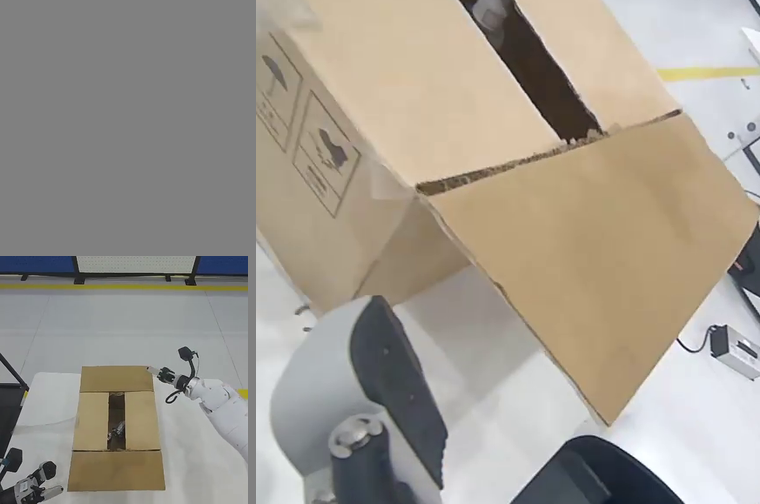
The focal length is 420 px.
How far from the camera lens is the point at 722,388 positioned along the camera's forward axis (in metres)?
1.440

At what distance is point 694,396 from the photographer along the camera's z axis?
1.346 meters

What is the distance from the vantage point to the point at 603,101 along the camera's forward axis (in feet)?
1.000

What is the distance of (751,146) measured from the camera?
278.4cm

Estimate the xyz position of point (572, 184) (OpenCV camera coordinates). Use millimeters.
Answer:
(37, -38, 235)

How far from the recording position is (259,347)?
272 mm

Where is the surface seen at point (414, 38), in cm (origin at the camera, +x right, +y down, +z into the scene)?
(-4.3, -10.1, 22.1)

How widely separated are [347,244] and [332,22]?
97 mm

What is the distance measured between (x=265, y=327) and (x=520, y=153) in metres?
0.191

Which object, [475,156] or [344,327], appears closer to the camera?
[344,327]

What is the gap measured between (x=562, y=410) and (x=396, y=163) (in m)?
0.255

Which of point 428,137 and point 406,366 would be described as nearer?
point 406,366

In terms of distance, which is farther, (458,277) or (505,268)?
(458,277)

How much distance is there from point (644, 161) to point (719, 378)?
1.474m

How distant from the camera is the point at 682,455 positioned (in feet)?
2.400

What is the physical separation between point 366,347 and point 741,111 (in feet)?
12.251

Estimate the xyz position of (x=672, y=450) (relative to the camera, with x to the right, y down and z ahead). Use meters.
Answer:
(0.315, 0.386, 0.728)

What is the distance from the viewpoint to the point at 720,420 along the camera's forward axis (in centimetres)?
135.7

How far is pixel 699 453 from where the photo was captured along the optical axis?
1.235m

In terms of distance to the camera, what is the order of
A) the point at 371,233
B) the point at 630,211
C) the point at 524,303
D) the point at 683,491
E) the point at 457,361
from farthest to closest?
the point at 683,491
the point at 457,361
the point at 630,211
the point at 371,233
the point at 524,303

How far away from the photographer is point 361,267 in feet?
0.758

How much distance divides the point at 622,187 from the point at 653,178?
0.041 meters

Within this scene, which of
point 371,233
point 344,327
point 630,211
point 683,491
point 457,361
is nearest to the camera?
point 344,327
